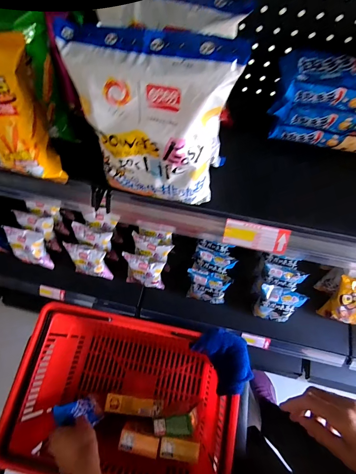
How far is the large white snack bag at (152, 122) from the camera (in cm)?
31.8
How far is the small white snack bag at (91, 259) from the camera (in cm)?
92.3
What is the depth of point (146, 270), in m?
0.883
